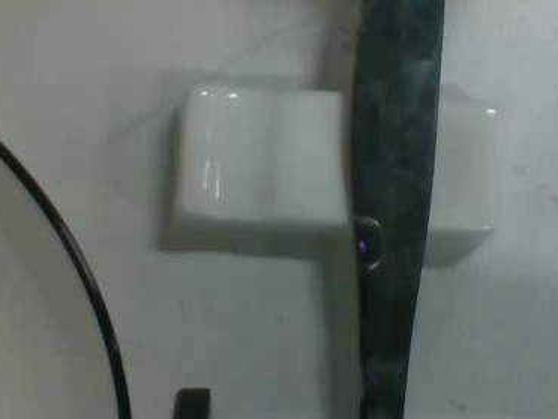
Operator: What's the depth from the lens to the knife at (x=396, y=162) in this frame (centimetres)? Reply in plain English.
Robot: Roughly 19.3 cm from the viewpoint.
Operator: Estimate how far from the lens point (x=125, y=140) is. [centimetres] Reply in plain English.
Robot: 21.0 cm or so.
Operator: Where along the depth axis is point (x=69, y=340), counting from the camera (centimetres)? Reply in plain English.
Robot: Maybe 20.0 cm.
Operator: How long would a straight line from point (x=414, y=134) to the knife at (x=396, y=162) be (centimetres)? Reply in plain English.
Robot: That's roughly 0.7 cm.
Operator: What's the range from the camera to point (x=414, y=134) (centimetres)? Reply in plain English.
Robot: Depth: 19.3 cm.
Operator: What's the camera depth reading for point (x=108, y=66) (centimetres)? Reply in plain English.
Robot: Approximately 21.2 cm.
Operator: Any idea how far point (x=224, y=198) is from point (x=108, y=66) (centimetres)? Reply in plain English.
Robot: roughly 4.5 cm
